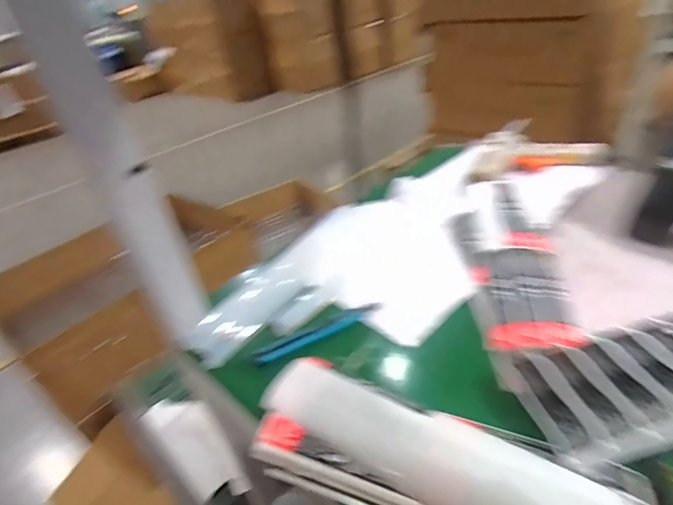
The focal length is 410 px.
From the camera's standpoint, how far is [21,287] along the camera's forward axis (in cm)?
131.9

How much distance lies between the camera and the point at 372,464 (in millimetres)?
291

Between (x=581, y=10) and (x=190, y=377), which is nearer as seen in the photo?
(x=190, y=377)

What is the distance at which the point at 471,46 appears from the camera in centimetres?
187.8

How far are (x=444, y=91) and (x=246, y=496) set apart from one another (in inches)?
76.54

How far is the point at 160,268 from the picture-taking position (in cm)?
164.0

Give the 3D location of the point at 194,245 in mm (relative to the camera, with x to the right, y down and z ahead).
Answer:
(-529, -27, 1537)

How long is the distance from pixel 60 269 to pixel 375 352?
1315mm

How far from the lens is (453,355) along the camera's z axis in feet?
1.222

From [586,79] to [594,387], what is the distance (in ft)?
6.186

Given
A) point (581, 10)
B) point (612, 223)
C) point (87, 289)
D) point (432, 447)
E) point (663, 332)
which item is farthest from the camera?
point (581, 10)

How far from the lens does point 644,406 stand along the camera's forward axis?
0.929 ft

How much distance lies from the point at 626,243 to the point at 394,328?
275 mm

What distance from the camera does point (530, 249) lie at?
17.16 inches

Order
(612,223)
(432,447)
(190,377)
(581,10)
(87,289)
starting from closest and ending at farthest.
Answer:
(432,447)
(612,223)
(190,377)
(87,289)
(581,10)

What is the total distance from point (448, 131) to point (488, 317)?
6.364 ft

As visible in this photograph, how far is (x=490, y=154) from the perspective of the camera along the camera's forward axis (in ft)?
2.124

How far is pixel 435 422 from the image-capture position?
11.61 inches

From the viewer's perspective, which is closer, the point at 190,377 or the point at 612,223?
the point at 612,223

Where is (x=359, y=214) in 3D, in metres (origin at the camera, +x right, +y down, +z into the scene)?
(0.031, -0.051, 0.565)

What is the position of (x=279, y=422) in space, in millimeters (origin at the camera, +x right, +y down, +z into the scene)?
(-46, 136, 330)

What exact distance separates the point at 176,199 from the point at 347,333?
44.31 inches

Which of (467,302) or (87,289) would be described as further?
(87,289)
